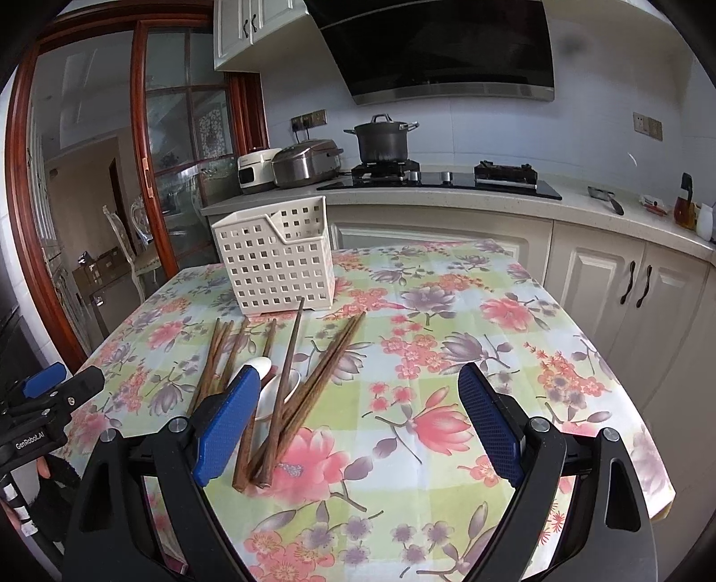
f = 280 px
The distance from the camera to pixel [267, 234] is 33.2 centimeters.
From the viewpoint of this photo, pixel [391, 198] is 73.4 centimeters away.
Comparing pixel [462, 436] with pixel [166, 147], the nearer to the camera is pixel [462, 436].
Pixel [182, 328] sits 38.7 centimeters from the camera.
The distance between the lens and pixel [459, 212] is 67.4 centimeters.
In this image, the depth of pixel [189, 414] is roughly 23.1 centimeters.
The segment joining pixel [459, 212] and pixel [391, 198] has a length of 19.1 centimeters.
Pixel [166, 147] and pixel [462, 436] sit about 173.4 centimeters from each other.
